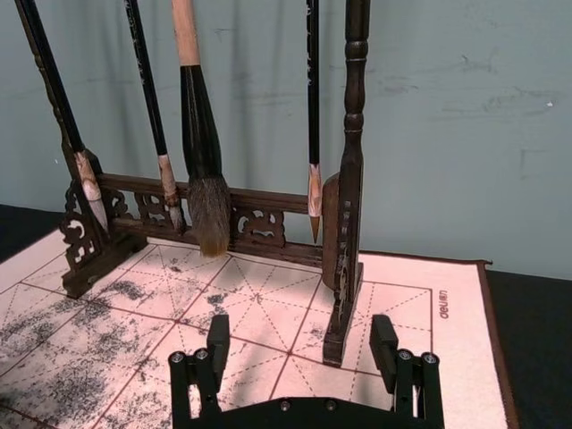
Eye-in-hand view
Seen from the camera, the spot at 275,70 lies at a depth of 32.6 centimeters.
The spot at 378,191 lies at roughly 34.8 centimeters from the camera.
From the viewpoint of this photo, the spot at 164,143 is 26.3 centimeters away.
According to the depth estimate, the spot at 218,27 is 32.4 centimeters from the camera.
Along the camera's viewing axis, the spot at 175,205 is 28.6 centimeters out.
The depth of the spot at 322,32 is 30.0 centimeters.
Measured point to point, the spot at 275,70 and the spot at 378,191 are 15.2 centimeters apart.
